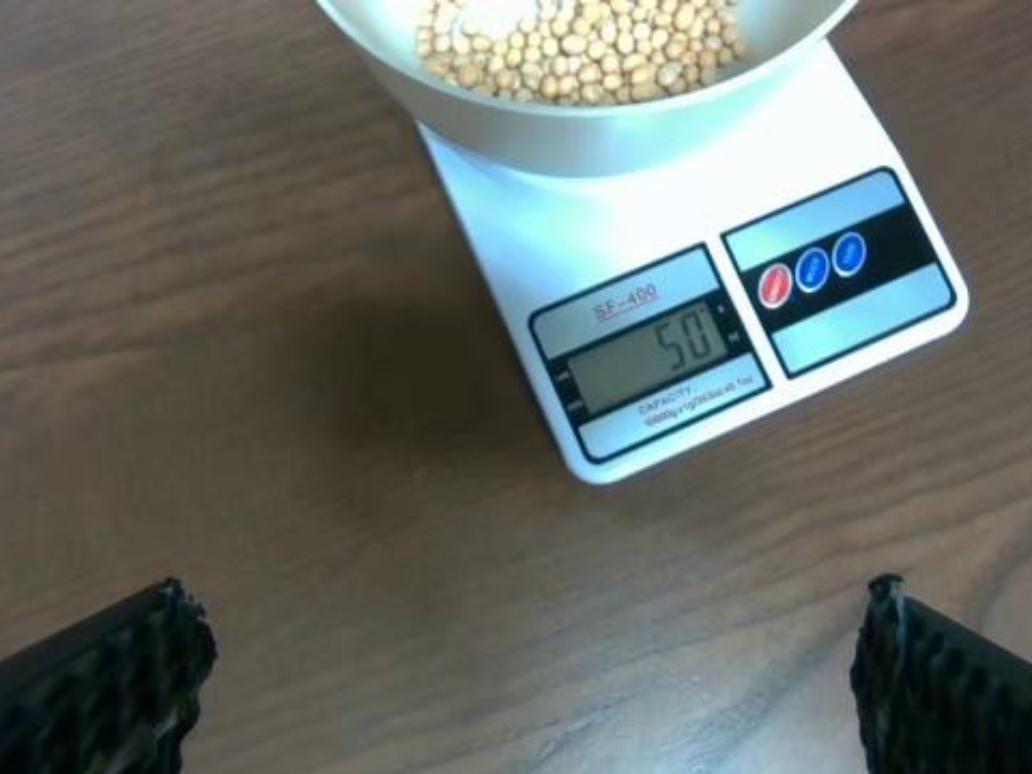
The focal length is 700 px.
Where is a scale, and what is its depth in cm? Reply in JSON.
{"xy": [714, 280], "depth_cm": 23.7}
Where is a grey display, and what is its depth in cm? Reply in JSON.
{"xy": [652, 355], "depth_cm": 23.4}
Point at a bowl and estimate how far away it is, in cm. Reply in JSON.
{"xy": [562, 140], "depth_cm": 18.1}
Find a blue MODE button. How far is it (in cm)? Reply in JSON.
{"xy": [848, 254], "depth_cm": 23.9}
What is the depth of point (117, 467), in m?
0.248
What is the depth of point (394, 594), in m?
0.236
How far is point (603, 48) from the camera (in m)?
0.235
